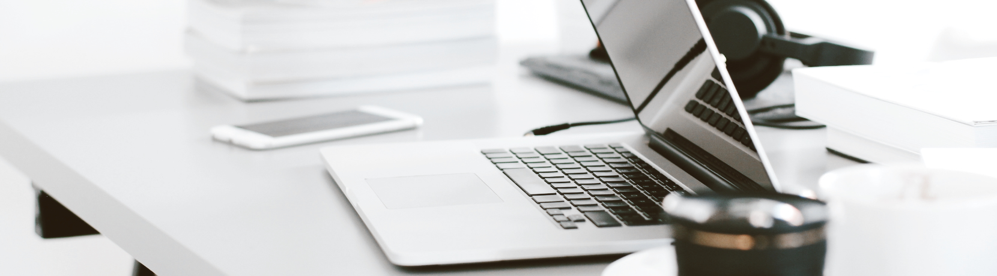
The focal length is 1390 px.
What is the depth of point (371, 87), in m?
1.152
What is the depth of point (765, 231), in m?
0.517
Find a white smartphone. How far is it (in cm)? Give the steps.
Pixel: (315, 128)
Opposite edges: (214, 138), (421, 117)
Apparent span = √((421 − 214)² + (138 − 117)²) = 208 px
Actual span ≈ 14.3 cm
Depth = focal length × actual span / apparent span = 1390 × 14.3 / 208 = 95.6 cm
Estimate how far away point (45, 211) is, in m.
1.011
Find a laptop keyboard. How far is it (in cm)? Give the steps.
Pixel: (587, 183)
Opposite edges: (481, 152), (687, 193)
Apparent span = √((687 − 481)² + (193 − 152)²) = 210 px
Actual span ≈ 11.6 cm
Depth = focal length × actual span / apparent span = 1390 × 11.6 / 210 = 76.8 cm
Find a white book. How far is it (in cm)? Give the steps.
Pixel: (340, 59)
Opposite edges: (196, 62), (495, 56)
Apparent span = √((495 − 196)² + (62 − 56)²) = 299 px
Actual span ≈ 24.7 cm
Depth = focal length × actual span / apparent span = 1390 × 24.7 / 299 = 114.8 cm
